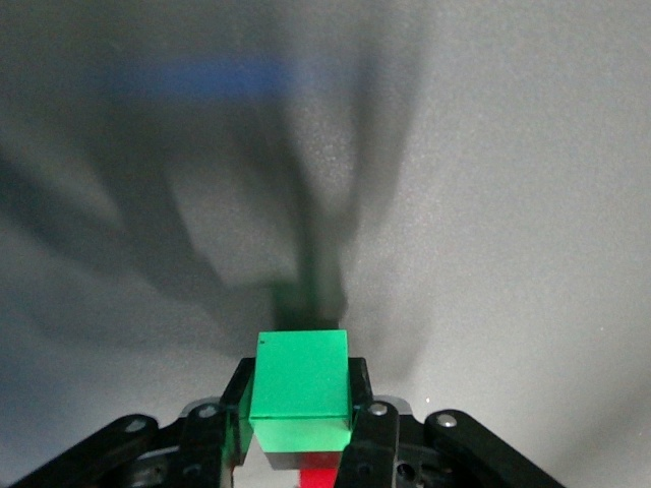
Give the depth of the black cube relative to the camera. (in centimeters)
Not in frame.
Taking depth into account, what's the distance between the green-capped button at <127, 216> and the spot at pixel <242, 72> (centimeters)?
Not visible.
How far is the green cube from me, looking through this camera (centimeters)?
About 13.6 cm.
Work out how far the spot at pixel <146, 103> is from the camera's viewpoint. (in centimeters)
About 9.9 cm.
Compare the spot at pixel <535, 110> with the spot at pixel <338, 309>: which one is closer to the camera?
The spot at pixel <535, 110>.
